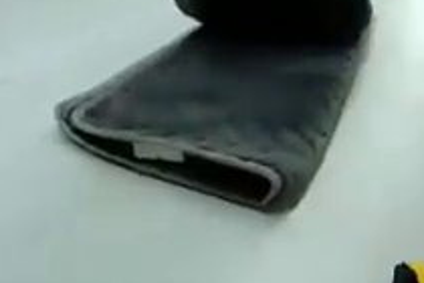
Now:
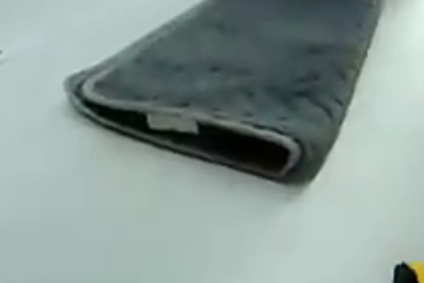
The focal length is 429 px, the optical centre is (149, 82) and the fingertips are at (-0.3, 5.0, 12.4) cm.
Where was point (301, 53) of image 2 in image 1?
[285, 84]
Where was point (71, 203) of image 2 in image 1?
[60, 226]
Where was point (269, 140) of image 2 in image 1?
[252, 171]
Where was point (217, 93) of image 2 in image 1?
[202, 124]
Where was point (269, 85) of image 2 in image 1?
[253, 116]
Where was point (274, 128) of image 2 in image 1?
[257, 160]
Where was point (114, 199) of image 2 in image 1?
[101, 224]
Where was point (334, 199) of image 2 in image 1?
[318, 226]
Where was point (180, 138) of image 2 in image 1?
[166, 167]
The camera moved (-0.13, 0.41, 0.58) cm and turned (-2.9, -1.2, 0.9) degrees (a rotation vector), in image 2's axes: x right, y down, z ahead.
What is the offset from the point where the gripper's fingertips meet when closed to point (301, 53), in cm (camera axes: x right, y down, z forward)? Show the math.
In image 1: (285, 84)
Lens distortion: small
Corrected for the turn = (285, 84) rotated by (2.9, 1.2, -0.9) degrees = (295, 60)
Shift in y = 60 − 53 = 7 px, too small to triangulate
Depth by eye ≈ 28.7 cm
Right of the camera ≈ 10.7 cm
Down from the camera ≈ -2.0 cm
Offset = (right, down, depth) − fingertips = (10.7, -2.0, 28.7) − (-0.3, 5.0, 12.4) = (11.0, -7.0, 16.3) cm
Between the fingers? no
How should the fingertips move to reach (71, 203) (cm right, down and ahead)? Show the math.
In image 1: (60, 226)
Lens distortion: too large to triangulate
Depth by eye ≈ 20.2 cm
Right of the camera ≈ -3.8 cm
Down from the camera ≈ 5.9 cm
Offset = (right, down, depth) − fingertips = (-3.8, 5.9, 20.2) − (-0.3, 5.0, 12.4) = (-3.5, 0.9, 7.8) cm
Between the fingers? no
